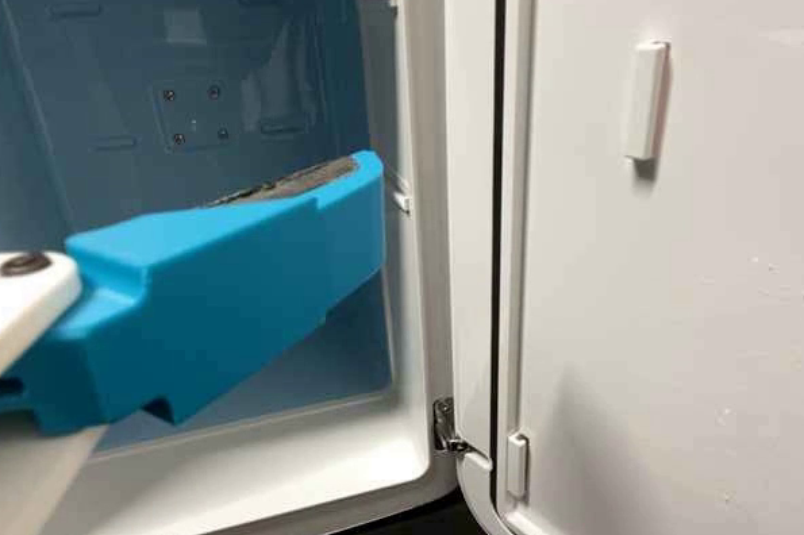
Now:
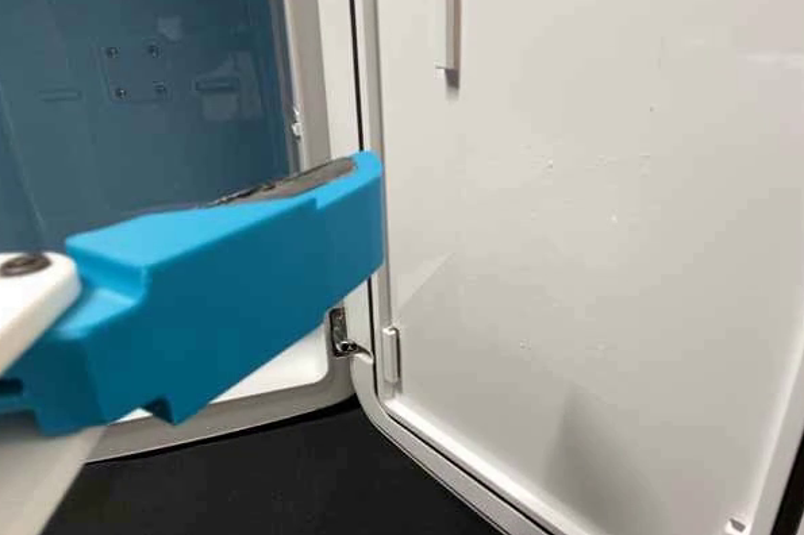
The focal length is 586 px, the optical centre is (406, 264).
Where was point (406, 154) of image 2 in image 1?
[559, 249]
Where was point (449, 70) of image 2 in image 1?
[641, 160]
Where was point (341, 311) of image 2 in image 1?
[447, 402]
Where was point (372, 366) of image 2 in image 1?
[489, 473]
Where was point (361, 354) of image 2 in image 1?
[473, 455]
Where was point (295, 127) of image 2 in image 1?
[401, 198]
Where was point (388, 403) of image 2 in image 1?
[509, 516]
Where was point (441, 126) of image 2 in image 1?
[620, 224]
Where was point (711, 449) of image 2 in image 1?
out of view
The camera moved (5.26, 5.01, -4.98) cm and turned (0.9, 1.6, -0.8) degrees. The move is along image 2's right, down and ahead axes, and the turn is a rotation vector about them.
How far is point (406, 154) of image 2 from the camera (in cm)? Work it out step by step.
Match in image 1: (559, 249)
Lens distortion: small
With the camera's turn undone = (559, 249) rotated by (-0.9, -1.6, 0.8) degrees = (542, 260)
Shift in x = 542 - 406 = 136 px
Pixels from centre = 542 - 406 = 136 px
Depth = (focal length * move right - pixels from centre * move ahead) / shift = (586 * 5.26 - 136 * (-4.98)) / 136 = (3082.36 - (-677.28)) / 136 = 3759.64 / 136 = 27.6 cm
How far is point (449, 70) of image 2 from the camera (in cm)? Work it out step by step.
Match in image 1: (641, 160)
Lens distortion: small
With the camera's turn undone = (641, 160) rotated by (-0.9, -1.6, 0.8) degrees = (623, 174)
Shift in x = 623 - 449 = 174 px
Pixels from centre = 623 - 406 = 217 px
Depth = (focal length * move right - pixels from centre * move ahead) / shift = (586 * 5.26 - 217 * (-4.98)) / 174 = (3082.36 - (-1080.66)) / 174 = 4163.02 / 174 = 23.9 cm
